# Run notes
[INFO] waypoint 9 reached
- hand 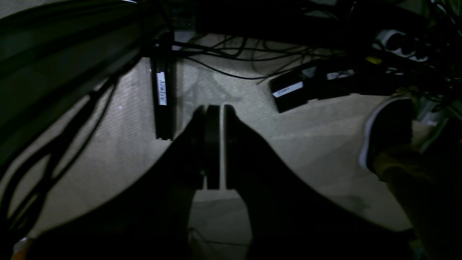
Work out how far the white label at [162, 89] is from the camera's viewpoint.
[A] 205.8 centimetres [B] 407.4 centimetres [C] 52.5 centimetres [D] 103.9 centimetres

C

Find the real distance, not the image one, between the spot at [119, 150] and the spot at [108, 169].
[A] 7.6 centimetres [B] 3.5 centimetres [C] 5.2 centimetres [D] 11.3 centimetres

D

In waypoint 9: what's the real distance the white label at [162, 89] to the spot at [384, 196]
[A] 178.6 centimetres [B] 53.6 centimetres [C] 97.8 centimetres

C

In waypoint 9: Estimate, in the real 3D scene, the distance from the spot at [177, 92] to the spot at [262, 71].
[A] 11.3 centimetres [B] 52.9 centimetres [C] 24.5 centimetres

C

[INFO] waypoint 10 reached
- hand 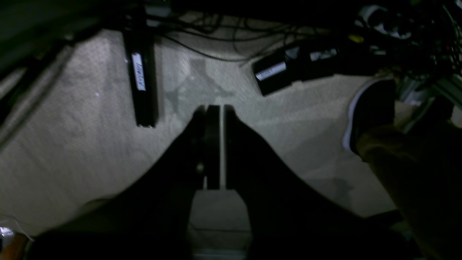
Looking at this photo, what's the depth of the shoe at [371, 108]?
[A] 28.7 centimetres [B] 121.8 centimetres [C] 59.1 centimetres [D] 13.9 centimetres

C

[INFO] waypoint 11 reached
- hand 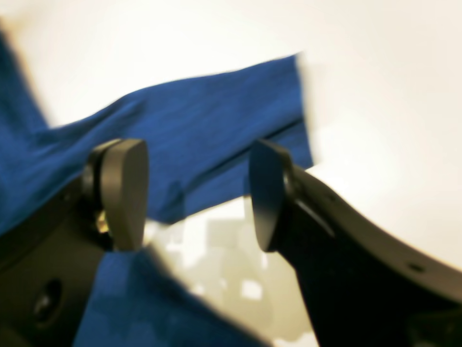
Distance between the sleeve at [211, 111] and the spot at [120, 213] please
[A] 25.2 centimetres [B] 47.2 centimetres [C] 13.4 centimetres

C

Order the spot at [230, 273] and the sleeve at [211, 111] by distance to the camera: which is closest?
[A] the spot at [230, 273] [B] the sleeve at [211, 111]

A

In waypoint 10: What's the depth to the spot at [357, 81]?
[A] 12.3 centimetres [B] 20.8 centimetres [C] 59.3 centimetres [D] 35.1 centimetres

C

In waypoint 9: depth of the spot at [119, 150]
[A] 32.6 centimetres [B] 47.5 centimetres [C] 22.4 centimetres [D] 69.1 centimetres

D

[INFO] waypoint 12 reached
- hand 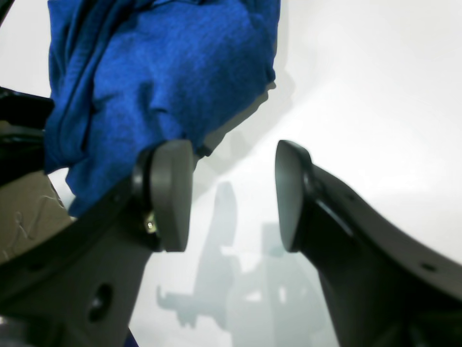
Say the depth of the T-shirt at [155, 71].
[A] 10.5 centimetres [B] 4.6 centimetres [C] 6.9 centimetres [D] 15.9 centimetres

D

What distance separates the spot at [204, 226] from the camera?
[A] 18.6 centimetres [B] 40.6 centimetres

A

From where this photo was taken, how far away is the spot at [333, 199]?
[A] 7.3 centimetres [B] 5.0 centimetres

A

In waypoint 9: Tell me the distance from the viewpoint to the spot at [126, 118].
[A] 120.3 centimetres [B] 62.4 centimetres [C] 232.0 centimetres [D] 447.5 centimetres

B

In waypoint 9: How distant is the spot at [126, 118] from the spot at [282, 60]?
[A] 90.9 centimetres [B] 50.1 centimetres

B

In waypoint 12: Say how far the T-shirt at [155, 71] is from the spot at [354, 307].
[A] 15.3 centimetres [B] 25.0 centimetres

A

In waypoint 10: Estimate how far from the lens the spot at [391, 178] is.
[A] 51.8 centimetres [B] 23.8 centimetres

A

